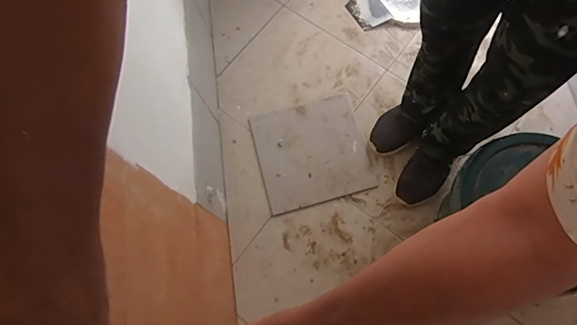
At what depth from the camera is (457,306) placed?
0.905 feet

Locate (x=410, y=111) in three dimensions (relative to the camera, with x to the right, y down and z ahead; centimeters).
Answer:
(32.9, -13.6, 107.2)

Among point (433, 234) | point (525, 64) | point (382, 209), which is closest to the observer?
point (433, 234)

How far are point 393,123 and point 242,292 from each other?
2.069 ft

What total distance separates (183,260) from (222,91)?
27.37 inches

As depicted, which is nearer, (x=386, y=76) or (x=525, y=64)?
(x=525, y=64)

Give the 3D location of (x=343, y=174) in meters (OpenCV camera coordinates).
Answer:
(0.163, 0.035, 1.181)

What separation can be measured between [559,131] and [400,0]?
0.678 meters

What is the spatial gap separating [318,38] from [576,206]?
125.6 centimetres

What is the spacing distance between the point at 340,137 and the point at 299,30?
1.420ft

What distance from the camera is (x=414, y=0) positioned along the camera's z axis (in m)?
1.357

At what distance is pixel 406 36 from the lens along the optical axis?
134.6 centimetres

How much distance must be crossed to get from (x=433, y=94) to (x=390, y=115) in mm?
152

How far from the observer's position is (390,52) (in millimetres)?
1336

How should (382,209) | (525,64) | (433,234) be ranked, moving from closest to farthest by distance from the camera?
(433,234), (525,64), (382,209)

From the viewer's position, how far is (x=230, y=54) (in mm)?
1373

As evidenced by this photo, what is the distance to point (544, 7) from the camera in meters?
0.543

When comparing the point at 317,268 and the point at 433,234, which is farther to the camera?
the point at 317,268

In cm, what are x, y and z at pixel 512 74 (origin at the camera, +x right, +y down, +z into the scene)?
(37.3, -14.6, 64.5)

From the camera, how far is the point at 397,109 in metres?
1.170

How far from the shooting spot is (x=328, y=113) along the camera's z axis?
1.251 meters

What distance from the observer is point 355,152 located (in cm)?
120.3
